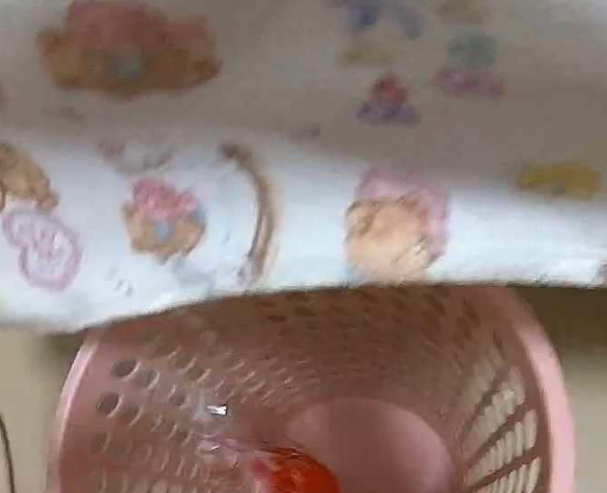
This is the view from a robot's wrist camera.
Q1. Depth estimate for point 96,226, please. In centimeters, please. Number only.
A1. 14.4

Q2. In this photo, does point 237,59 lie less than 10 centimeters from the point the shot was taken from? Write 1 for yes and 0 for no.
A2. 1

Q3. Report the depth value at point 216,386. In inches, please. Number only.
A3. 14.1

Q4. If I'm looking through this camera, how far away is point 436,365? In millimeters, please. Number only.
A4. 339

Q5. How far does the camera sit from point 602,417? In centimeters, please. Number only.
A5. 37.4

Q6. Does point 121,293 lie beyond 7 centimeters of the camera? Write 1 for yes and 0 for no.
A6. 1

